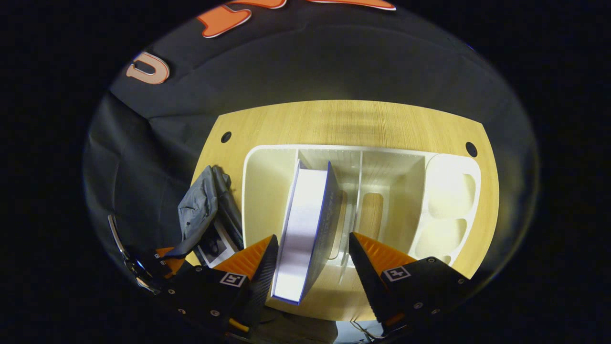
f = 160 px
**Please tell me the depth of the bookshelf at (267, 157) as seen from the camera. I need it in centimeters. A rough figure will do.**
22 cm

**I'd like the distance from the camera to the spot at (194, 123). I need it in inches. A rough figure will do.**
24 in

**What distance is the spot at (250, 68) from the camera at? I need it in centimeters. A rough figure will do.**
28 cm

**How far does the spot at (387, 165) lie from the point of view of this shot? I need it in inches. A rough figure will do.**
8 in

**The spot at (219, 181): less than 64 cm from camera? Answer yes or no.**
yes

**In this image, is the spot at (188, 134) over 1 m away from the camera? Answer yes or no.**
no

